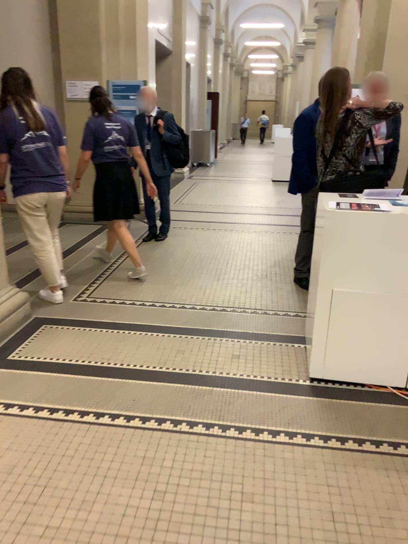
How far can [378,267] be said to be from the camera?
2.33 metres

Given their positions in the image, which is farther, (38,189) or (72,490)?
(38,189)

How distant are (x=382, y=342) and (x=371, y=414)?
15.7 inches

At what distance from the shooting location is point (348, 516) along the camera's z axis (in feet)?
5.62

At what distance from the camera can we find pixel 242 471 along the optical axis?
1.92 m

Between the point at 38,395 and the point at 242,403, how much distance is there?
107 centimetres

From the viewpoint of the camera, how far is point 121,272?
4270 millimetres

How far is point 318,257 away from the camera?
238 cm

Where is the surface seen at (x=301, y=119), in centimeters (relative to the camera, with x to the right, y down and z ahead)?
(82, -122, 374)

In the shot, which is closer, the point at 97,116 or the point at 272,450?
the point at 272,450

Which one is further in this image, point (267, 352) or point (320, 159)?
point (320, 159)

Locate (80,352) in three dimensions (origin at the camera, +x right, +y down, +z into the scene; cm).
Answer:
(-76, 54, 282)

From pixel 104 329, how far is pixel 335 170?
197cm

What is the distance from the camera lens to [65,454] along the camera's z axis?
199 cm

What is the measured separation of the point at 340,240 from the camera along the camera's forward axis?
2.33 metres

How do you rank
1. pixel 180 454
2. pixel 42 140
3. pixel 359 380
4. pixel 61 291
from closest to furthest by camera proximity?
pixel 180 454 → pixel 359 380 → pixel 42 140 → pixel 61 291

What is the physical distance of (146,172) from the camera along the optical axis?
425cm

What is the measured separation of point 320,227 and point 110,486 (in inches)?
61.2

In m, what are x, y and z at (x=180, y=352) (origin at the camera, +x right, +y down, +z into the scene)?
(-0.14, 0.55, 2.86)

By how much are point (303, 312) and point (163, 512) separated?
6.87 ft

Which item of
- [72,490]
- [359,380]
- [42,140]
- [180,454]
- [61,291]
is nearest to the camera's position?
[72,490]

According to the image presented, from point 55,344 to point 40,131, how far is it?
4.86 feet

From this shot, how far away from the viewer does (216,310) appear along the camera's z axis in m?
3.53
